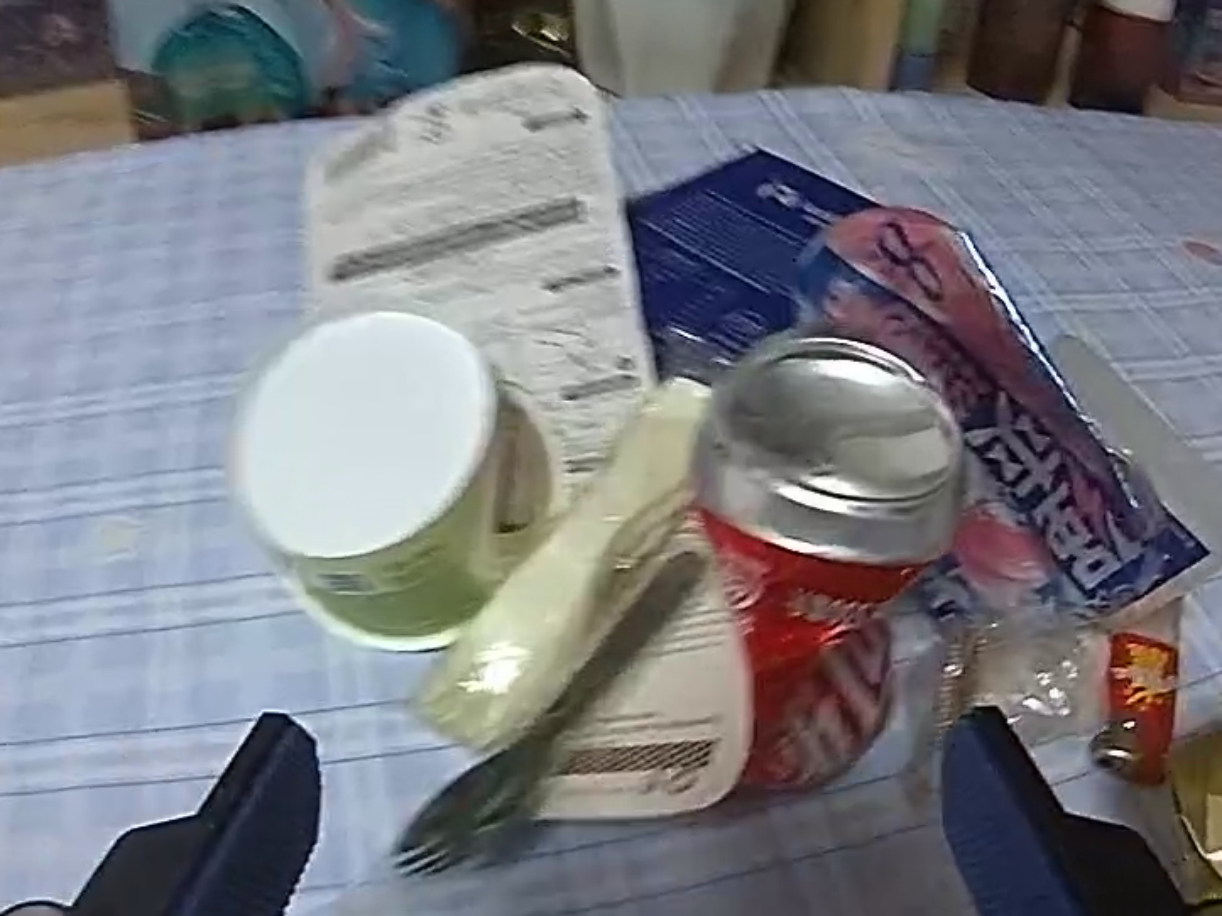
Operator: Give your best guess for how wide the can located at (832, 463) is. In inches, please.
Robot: 1.8
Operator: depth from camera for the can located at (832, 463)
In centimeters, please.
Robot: 19.2
